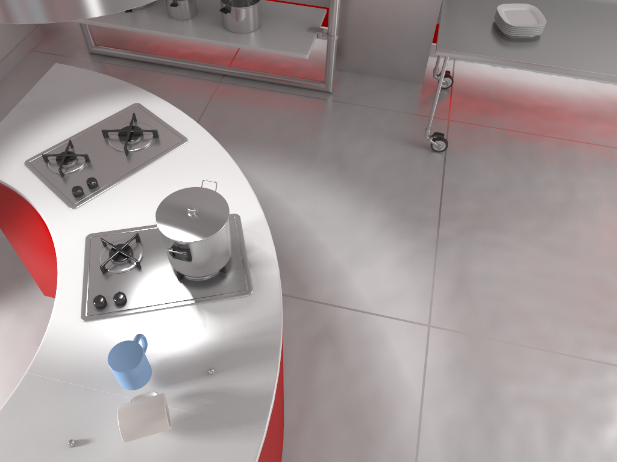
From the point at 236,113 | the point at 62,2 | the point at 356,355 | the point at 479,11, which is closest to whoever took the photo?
the point at 62,2

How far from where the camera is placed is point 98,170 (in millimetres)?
1740

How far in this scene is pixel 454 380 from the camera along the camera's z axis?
226 cm

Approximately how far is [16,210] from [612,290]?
2601 millimetres

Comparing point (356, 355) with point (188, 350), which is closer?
point (188, 350)

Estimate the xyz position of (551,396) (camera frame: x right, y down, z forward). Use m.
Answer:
(1.01, 0.69, 2.23)

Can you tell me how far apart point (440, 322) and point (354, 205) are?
2.58 ft

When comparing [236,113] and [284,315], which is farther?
[236,113]

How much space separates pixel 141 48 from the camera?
3746mm

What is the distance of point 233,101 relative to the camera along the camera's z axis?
3399 mm

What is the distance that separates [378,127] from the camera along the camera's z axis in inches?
129

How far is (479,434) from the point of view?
2.12m

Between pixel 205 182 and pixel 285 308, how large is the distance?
3.01 ft

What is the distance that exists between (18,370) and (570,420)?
89.7 inches

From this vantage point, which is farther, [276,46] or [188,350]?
[276,46]

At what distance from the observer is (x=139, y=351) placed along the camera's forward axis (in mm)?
1221

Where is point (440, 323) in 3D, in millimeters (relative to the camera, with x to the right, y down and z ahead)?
(599, 421, 2431)

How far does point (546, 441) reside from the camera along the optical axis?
2109 mm

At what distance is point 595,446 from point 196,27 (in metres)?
2.93

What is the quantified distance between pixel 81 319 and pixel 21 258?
93cm

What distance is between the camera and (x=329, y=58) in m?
3.28

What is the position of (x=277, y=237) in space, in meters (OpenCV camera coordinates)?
(-0.16, 0.03, 2.72)

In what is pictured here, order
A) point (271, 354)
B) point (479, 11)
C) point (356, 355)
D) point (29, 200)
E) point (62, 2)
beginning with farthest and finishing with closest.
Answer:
1. point (479, 11)
2. point (356, 355)
3. point (29, 200)
4. point (271, 354)
5. point (62, 2)
